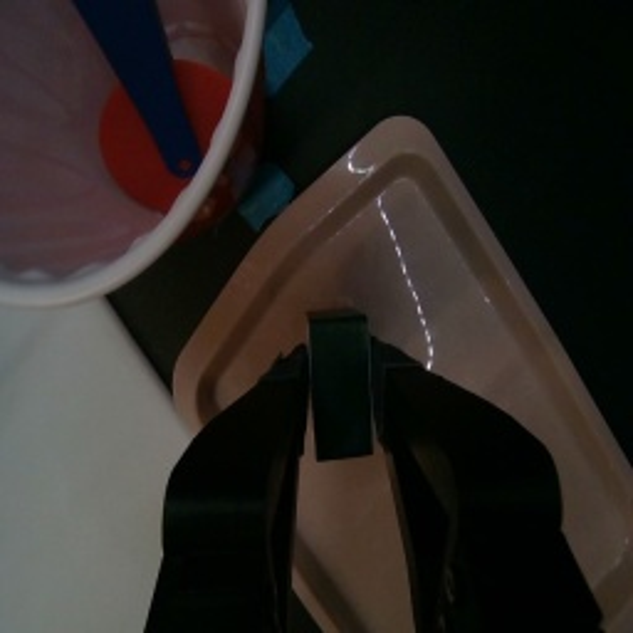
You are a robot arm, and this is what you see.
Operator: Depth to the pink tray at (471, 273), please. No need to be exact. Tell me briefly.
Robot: The camera is separated from the pink tray at (471, 273) by 18 centimetres.
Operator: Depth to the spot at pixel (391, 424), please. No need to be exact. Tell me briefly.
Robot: The camera is separated from the spot at pixel (391, 424) by 12 centimetres.
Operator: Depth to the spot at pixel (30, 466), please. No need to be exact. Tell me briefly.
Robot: The camera is separated from the spot at pixel (30, 466) by 19 centimetres.
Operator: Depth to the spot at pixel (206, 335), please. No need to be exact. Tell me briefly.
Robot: The camera is separated from the spot at pixel (206, 335) by 18 centimetres.
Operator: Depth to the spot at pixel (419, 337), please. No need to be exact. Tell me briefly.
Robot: The camera is separated from the spot at pixel (419, 337) by 19 centimetres.
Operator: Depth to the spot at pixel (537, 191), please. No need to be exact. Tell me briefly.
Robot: The camera is separated from the spot at pixel (537, 191) by 18 centimetres.
